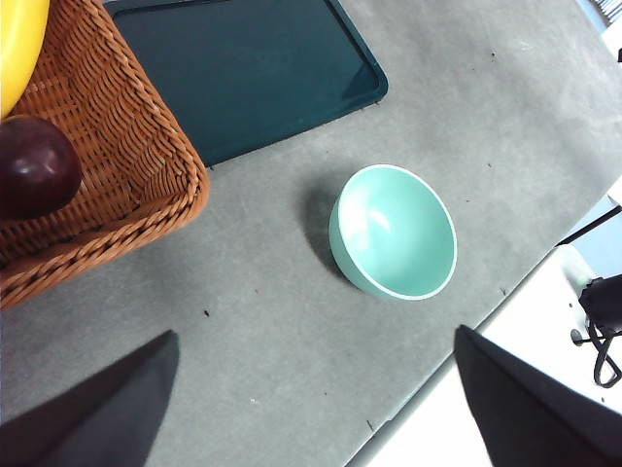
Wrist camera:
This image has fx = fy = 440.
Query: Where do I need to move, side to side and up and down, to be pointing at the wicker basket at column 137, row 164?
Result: left 13.0 cm and up 0.6 cm
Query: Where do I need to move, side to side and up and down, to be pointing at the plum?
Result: left 15.6 cm and up 2.0 cm
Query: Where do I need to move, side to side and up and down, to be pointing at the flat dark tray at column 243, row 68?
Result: left 7.2 cm and up 7.1 cm
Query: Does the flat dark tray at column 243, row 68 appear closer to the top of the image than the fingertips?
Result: yes
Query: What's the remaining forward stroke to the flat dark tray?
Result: about 34.2 cm
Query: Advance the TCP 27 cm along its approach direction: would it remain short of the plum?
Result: no
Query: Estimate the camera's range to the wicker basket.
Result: about 31.7 cm
